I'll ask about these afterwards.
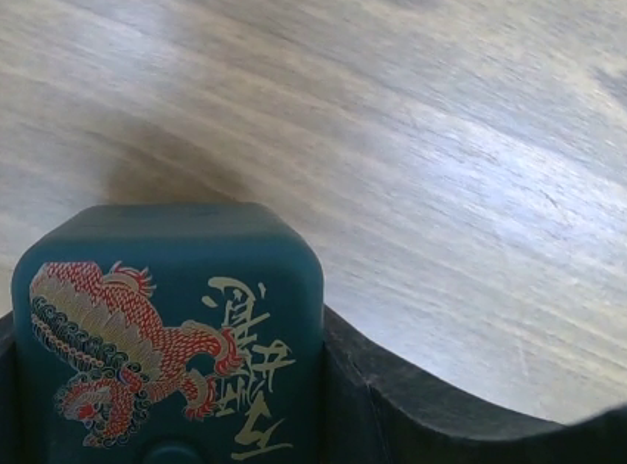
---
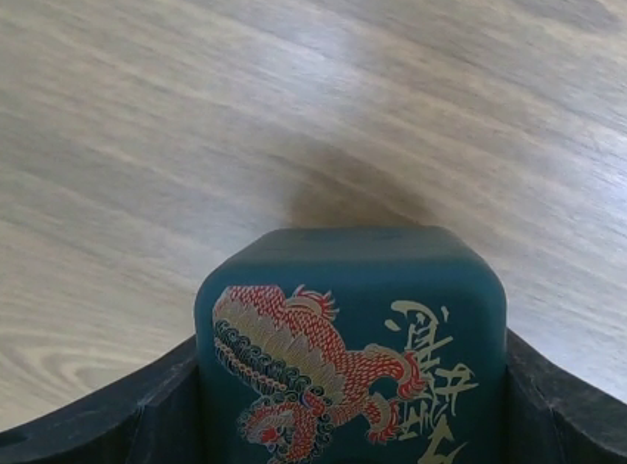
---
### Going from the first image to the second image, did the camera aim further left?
yes

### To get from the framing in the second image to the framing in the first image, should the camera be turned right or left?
right

